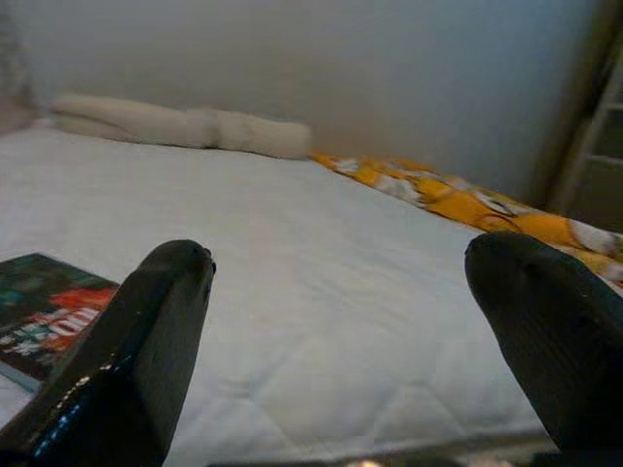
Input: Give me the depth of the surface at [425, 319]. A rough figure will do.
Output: 0.52 m
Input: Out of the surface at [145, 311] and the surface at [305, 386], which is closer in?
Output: the surface at [145, 311]
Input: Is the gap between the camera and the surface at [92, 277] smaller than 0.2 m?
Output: no
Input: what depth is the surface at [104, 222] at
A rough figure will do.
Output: 0.63 m
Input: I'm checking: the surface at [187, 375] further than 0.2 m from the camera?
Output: no
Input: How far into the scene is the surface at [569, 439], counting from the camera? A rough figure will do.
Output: 0.07 m
